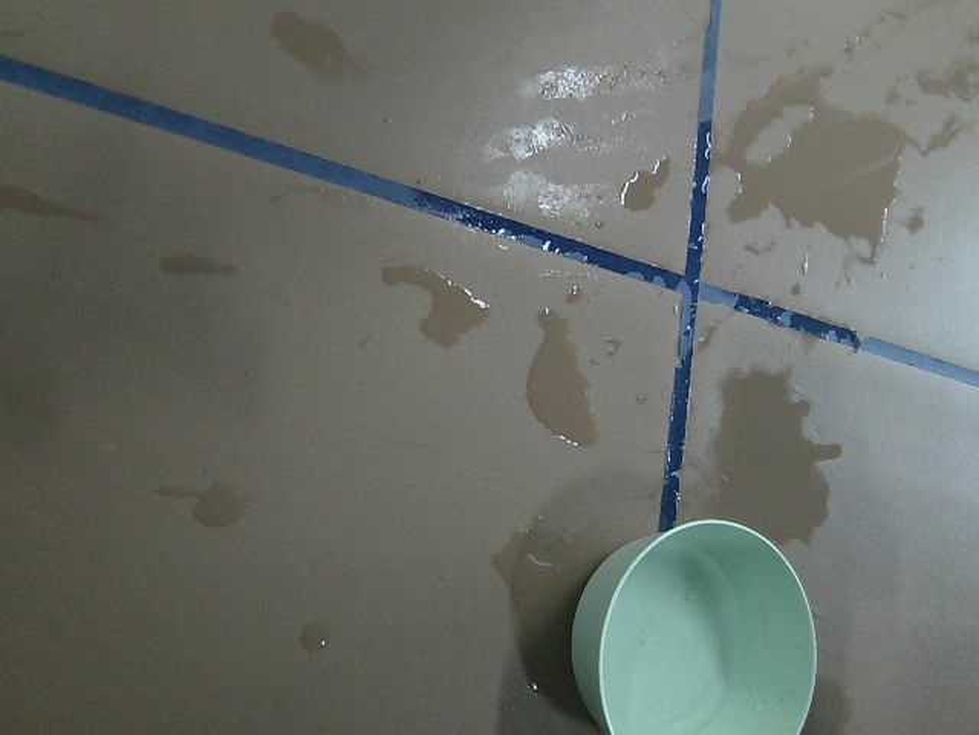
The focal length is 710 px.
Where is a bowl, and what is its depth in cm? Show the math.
Pixel: (695, 636)
Edges: (574, 627), (813, 627)
Apparent size = 813 - 574 = 239 px
True size: about 11.7 cm
Depth = focal length * true size / apparent size = 710 * 11.7 / 239 = 34.8 cm
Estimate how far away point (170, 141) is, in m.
0.292
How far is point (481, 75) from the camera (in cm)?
35.4
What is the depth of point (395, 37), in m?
0.338
